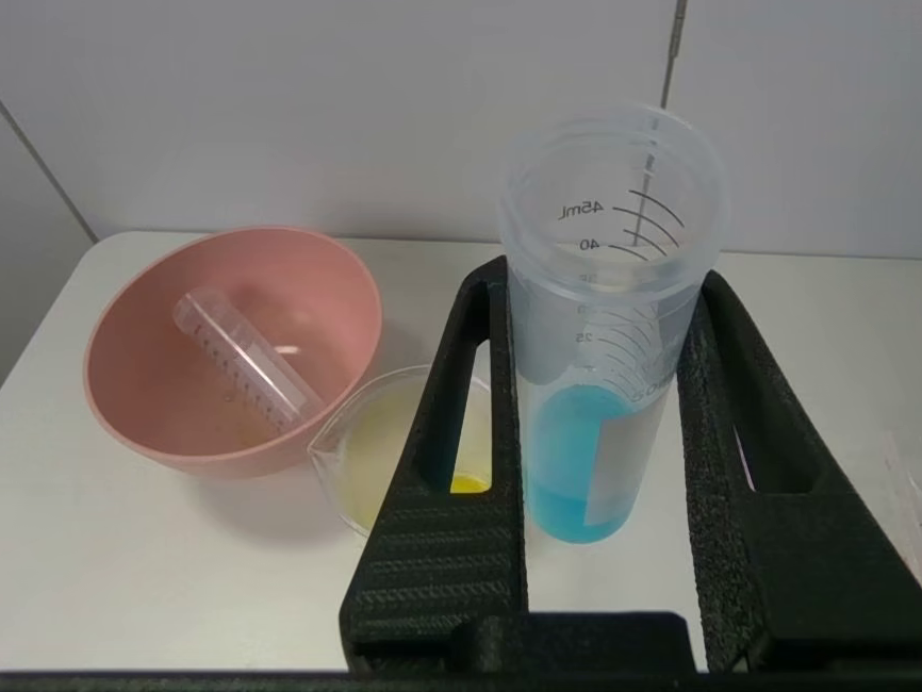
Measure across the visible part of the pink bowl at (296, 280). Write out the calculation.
Real size ~ 14.8 cm
Edge pixels: (149, 457), (316, 233)
Size in pixels = sqrt((316 - 149)**2 + (457 - 233)**2) = 279 px
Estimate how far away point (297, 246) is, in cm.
40.6
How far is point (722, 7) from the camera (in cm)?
35.1
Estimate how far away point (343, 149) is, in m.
0.434
